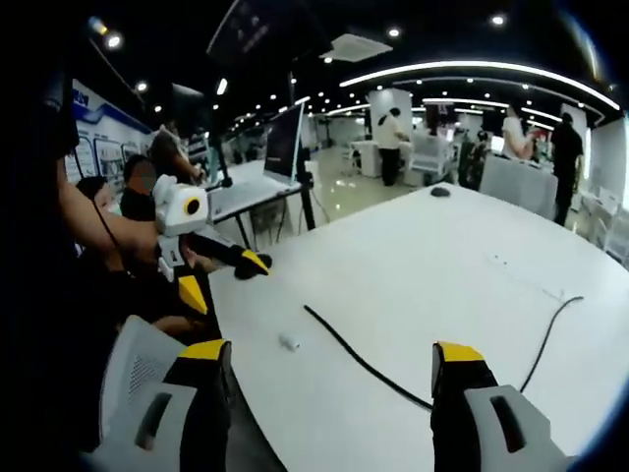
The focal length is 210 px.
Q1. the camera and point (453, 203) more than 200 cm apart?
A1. no

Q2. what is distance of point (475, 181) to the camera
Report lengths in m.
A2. ~1.877 m

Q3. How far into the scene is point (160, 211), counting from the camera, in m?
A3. ~0.218 m

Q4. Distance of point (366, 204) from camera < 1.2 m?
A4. no

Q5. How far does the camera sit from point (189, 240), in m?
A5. ~0.266 m

